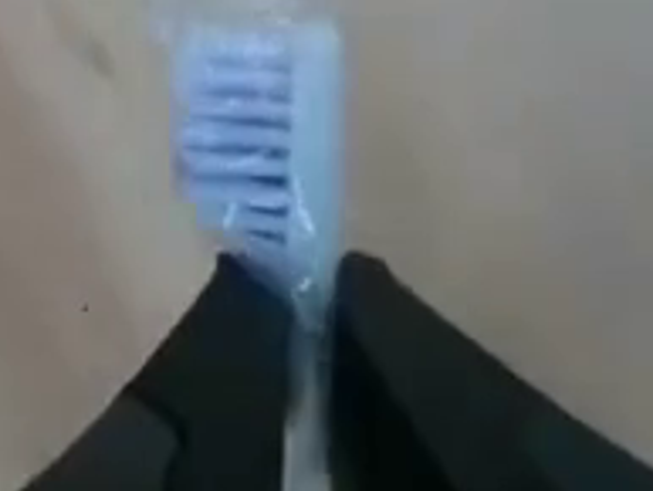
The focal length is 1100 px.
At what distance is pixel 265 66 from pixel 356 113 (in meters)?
0.02

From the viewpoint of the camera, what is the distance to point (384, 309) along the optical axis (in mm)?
93

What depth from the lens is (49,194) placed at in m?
0.15

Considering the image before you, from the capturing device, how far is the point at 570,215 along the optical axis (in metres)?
0.12

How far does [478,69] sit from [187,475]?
2.84 inches

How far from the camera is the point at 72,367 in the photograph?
0.15m

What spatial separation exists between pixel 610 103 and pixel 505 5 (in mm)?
16

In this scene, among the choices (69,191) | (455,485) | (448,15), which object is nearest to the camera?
(455,485)

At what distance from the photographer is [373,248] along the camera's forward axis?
0.432 feet

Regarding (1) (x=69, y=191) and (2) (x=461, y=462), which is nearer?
(2) (x=461, y=462)

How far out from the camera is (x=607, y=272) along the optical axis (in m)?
0.12

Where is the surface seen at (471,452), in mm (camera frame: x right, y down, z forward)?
(9, 12, 70)

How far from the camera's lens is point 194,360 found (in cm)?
8.1

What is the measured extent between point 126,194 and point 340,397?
63 mm

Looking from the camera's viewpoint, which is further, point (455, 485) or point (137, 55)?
point (137, 55)

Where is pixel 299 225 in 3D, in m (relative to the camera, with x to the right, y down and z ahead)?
(-0.003, -0.002, 0.106)

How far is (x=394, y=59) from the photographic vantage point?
0.421 feet

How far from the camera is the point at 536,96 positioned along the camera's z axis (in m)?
0.12

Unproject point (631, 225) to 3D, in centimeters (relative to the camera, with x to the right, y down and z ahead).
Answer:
(3.1, -0.3, 12.0)

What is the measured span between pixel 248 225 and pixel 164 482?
0.146 ft

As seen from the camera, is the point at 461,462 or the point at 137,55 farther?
the point at 137,55

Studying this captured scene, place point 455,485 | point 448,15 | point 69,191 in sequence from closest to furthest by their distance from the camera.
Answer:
point 455,485 < point 448,15 < point 69,191
